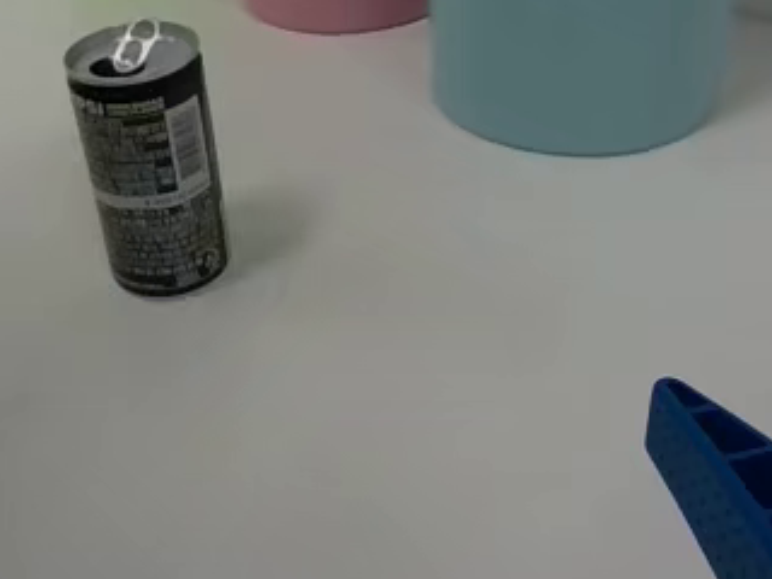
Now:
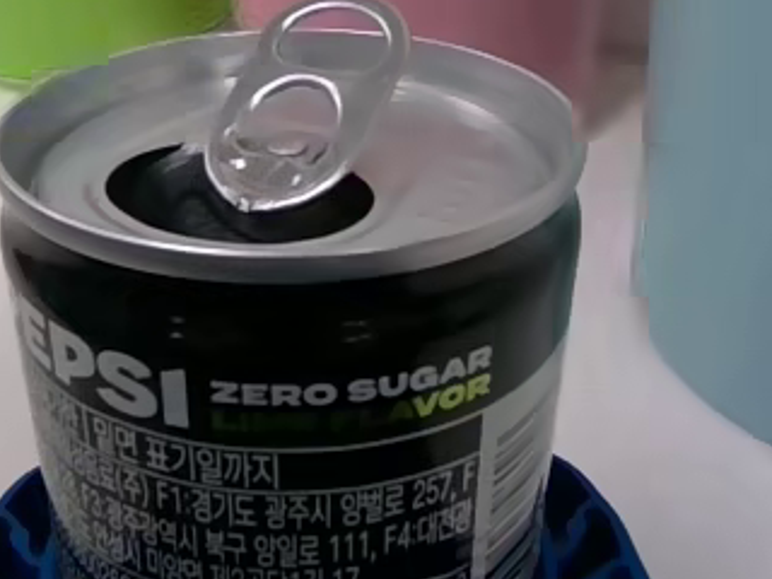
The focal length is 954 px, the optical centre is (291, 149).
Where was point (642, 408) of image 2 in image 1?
[417, 124]
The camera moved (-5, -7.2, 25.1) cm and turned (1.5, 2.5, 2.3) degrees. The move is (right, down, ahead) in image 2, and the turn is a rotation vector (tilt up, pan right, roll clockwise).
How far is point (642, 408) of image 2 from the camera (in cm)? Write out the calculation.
In image 1: (417, 124)
Lens distortion: small
Without the rotation = (417, 124) rotated by (-1.5, -2.5, -2.3) degrees = (374, 145)
Disparity in x = 374 − 642 = -268 px
Pixels from centre = 374 − 291 = 83 px
Depth = (focal length × move right − pixels from centre × move ahead) ÷ disparity = (954 × (-5) − 83 × 25.1) ÷ (-268) = (-4770 − 2083.3) ÷ (-268) = -6853.3 ÷ (-268) = 25.6 cm
